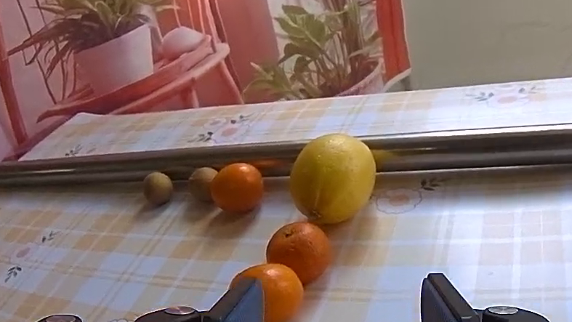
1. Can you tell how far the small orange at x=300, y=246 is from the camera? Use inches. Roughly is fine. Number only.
12
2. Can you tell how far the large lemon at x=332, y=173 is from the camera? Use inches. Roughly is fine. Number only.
13
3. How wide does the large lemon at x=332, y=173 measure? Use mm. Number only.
54
